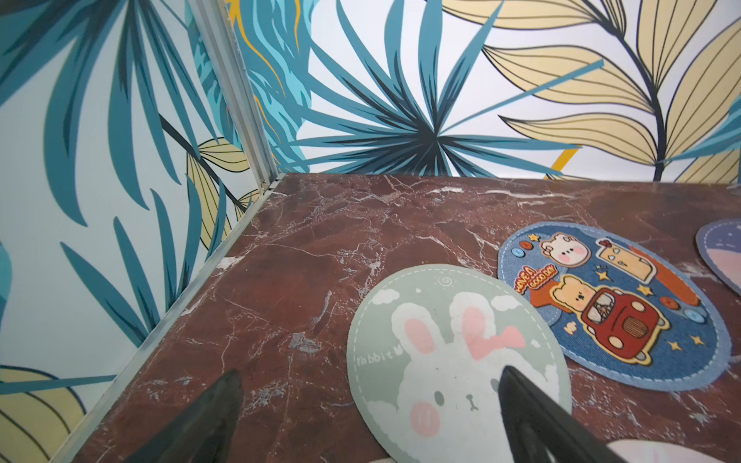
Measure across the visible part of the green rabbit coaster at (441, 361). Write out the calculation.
Actual size ≈ 17.8 cm
Opposite edges: (347, 363), (566, 363)
Apparent size = 566 − 347 = 219 px
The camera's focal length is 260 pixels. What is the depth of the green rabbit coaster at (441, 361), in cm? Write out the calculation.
Depth = focal length × actual size / apparent size = 260 × 17.8 / 219 = 21.1 cm
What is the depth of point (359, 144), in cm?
45.5
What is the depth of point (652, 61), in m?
0.332
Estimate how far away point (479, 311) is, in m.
0.248
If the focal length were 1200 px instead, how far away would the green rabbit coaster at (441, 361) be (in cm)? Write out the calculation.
Depth = focal length × actual size / apparent size = 1200 × 17.8 / 219 = 97.5 cm
